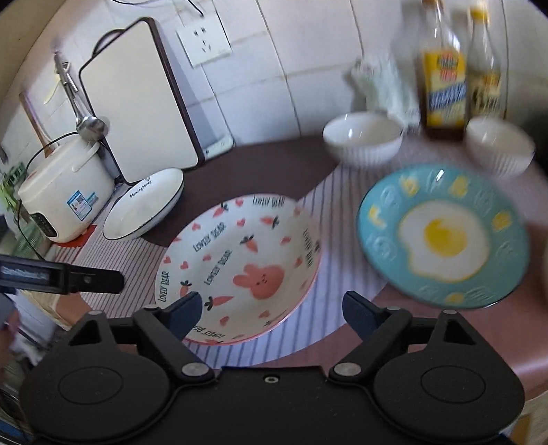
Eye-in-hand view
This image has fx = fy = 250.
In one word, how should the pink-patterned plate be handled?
Gently
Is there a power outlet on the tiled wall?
Yes, there is one.
the depth at the cutting board at column 137, row 98? Roughly is fine. Tell me briefly.
Close to 44 cm.
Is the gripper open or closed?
The gripper is open, with its two black fingers apart.
Tell me the distance from the viewpoint to pixel column 295, row 117. Roughly is fine. Tell me briefly.
It's roughly 47 cm from the lens.
For this image, determine the depth of pixel column 163, row 351. Roughly is fine. Tell me briefly.
Close to 6 cm.
